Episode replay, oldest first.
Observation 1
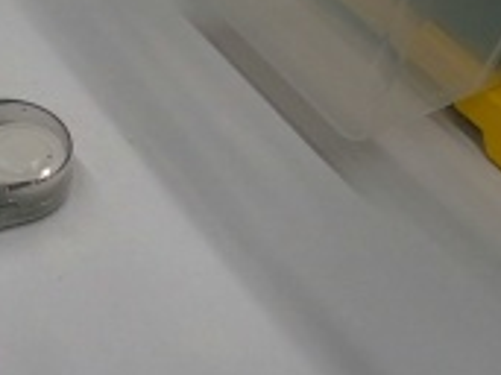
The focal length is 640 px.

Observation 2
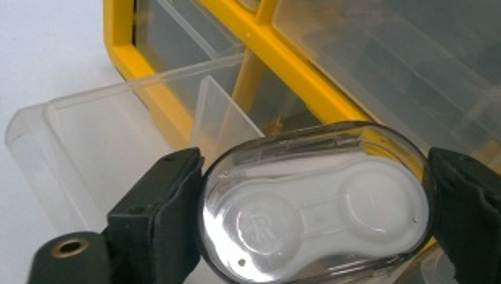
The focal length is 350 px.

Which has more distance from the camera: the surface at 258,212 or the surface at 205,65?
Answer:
The surface at 205,65
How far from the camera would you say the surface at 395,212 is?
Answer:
~3.0 inches
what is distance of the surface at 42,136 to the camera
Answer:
~4.6 inches
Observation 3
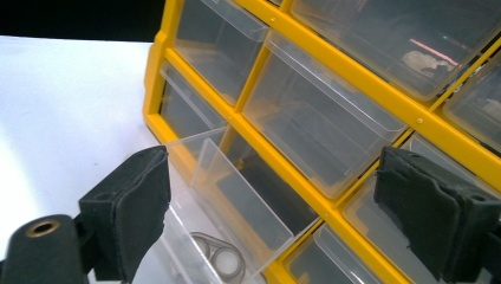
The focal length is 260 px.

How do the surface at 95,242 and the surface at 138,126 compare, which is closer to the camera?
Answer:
The surface at 95,242
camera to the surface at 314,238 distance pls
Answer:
~8.0 inches
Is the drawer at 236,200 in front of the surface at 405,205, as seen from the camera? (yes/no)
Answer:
No
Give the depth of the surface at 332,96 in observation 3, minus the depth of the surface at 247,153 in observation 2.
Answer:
3.4 inches
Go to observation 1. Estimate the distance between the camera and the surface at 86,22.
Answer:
~10.9 inches
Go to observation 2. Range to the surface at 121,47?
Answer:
~10.9 inches
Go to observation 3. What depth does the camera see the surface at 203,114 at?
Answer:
~10.5 inches
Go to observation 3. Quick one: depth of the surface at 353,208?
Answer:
~7.5 inches
